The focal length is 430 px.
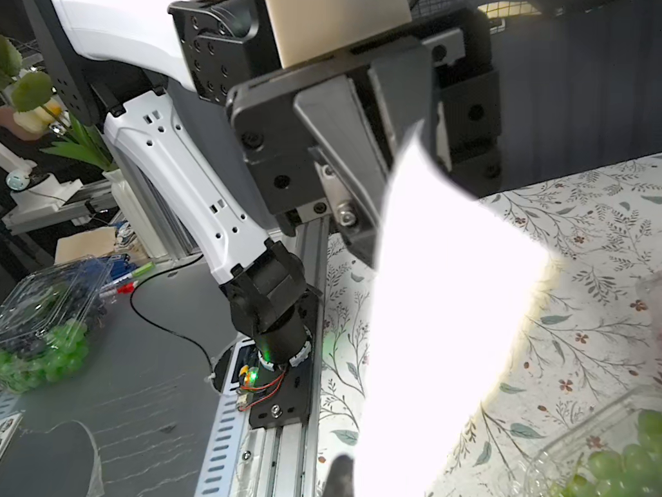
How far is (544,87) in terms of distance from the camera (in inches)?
26.79

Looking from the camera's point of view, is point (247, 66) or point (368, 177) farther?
point (247, 66)

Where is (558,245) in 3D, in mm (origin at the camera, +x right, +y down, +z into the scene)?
(314, -4, 571)

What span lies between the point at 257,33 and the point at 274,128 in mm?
117

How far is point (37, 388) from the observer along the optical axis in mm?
676

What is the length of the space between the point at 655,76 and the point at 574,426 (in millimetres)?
588

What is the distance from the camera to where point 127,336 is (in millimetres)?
714

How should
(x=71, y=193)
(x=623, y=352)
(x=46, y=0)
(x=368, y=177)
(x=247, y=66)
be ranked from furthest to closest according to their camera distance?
1. (x=71, y=193)
2. (x=623, y=352)
3. (x=46, y=0)
4. (x=247, y=66)
5. (x=368, y=177)

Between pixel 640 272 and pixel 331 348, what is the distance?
389 millimetres

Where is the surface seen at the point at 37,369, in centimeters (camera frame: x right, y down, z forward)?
(-41.0, 15.8, 65.3)

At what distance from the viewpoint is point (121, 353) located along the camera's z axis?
68.2 centimetres

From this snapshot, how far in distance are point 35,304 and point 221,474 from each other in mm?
426

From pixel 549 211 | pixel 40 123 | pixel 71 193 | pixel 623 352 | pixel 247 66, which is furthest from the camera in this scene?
pixel 71 193

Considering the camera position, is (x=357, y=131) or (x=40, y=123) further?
(x=40, y=123)

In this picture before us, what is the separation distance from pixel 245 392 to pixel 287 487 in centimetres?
12.6

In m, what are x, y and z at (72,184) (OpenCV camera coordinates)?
(-0.734, -0.174, 1.306)

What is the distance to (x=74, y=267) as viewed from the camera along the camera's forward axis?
2.505 ft

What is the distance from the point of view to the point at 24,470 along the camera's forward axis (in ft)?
1.834

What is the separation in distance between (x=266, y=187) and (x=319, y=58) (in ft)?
0.155

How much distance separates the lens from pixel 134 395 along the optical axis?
0.604 meters

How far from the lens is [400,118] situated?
0.403 ft

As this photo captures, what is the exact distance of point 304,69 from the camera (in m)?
0.148

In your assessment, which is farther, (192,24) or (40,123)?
(40,123)
